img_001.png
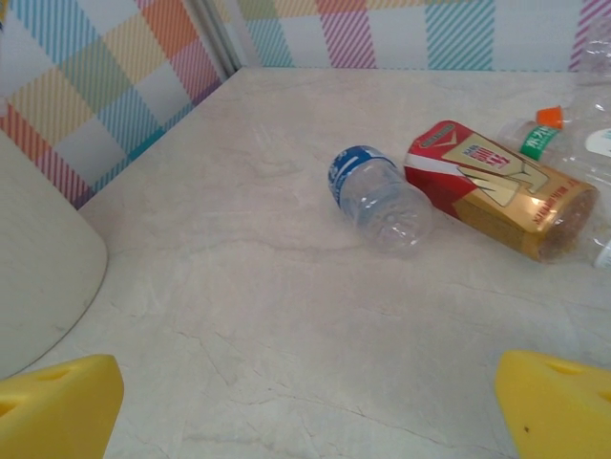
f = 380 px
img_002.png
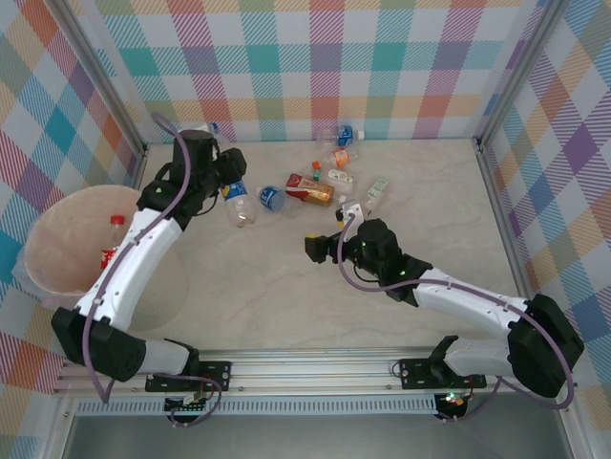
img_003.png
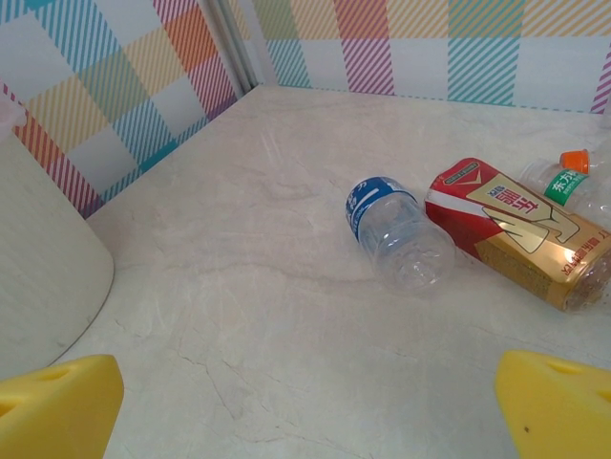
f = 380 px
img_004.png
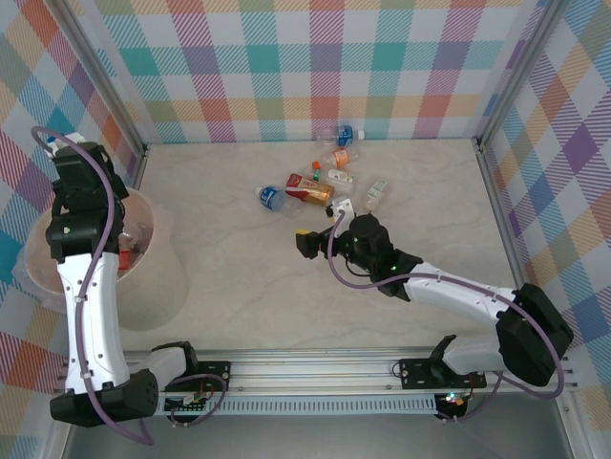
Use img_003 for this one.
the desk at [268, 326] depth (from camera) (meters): 0.350
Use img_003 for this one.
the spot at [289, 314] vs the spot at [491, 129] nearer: spot at [289, 314]
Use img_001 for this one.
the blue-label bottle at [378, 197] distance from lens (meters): 0.287
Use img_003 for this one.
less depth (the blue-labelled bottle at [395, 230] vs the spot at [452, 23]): blue-labelled bottle at [395, 230]
